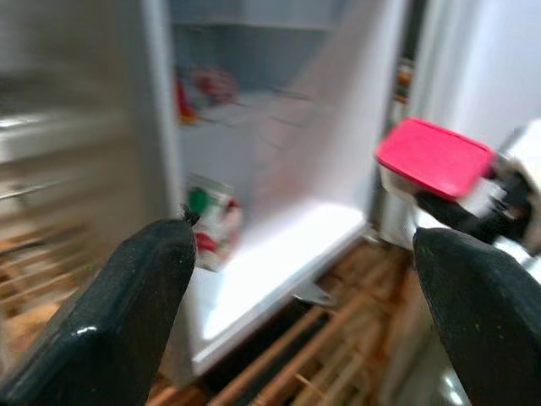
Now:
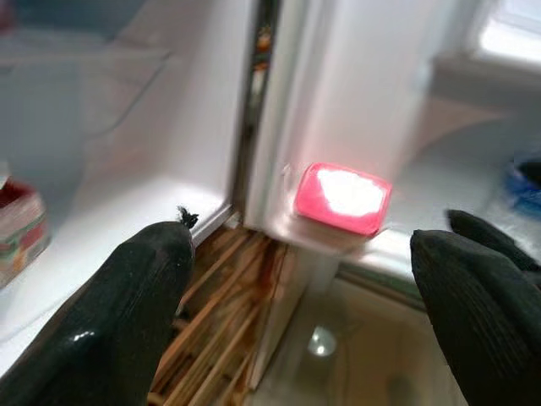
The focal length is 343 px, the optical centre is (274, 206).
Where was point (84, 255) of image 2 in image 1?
[261, 253]
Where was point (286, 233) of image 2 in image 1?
hidden
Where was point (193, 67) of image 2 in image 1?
[340, 109]
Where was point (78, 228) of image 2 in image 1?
[254, 234]
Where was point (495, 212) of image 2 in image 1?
out of view
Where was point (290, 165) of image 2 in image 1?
hidden
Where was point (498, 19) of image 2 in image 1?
out of view
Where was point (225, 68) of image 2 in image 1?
[366, 108]
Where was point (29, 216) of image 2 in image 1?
[232, 223]
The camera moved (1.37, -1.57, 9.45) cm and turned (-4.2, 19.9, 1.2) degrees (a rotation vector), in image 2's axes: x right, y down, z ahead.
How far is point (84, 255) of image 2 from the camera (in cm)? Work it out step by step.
Match in image 1: (261, 253)
Lens distortion: small
With the camera's turn undone = (261, 253) rotated by (4.2, -19.9, -1.2) degrees = (136, 232)
Parallax in x = 136 - 84 = 52 px
Pixels from centre = 136 - 274 = -138 px
Depth = (focal length * move right - pixels from centre * move ahead) / parallax = (343 * 1.37 - (-138) * 9.45) / 52 = (469.91 - (-1304.1)) / 52 = 1774.01 / 52 = 34.1 cm
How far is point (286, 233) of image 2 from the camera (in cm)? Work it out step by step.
Match in image 1: hidden, so can't triangulate
Depth by eye ≈ 38.6 cm
